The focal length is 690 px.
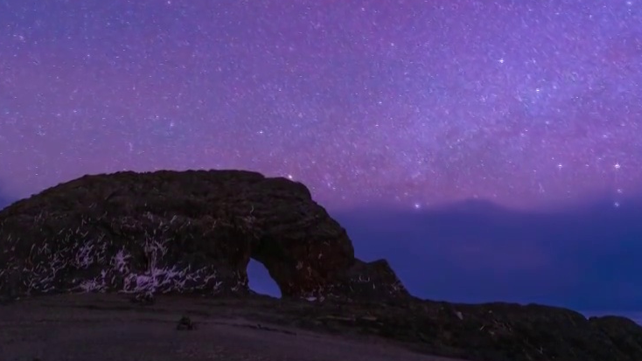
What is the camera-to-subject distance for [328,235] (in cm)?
2213

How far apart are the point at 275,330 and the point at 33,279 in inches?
349

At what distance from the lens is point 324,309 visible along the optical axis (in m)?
17.0

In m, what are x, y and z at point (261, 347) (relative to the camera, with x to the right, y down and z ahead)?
(-0.89, 2.47, 10.22)

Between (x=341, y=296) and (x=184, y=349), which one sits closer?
(x=184, y=349)

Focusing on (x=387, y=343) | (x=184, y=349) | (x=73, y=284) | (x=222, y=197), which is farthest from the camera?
(x=222, y=197)

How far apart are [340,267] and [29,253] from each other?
30.3ft

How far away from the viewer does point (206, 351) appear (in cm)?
942

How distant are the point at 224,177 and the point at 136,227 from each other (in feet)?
16.8

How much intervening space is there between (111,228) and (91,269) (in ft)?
4.52

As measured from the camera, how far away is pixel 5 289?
739 inches

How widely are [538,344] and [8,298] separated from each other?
1316 cm

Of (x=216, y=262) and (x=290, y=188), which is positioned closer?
(x=216, y=262)

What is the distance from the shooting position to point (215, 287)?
19.9 meters

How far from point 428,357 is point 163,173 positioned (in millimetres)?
14546

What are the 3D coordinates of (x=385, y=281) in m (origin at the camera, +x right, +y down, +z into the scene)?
(2.03, 3.19, 21.77)

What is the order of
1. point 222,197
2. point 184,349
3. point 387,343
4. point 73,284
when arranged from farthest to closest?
point 222,197 → point 73,284 → point 387,343 → point 184,349

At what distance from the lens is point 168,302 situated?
17627 mm

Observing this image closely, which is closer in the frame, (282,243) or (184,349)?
(184,349)

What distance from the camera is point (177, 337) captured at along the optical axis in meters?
10.7

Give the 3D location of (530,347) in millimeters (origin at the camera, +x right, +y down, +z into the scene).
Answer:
(4884, 3902, 16079)

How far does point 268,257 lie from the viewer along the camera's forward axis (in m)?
22.8

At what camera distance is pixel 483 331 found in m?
16.2
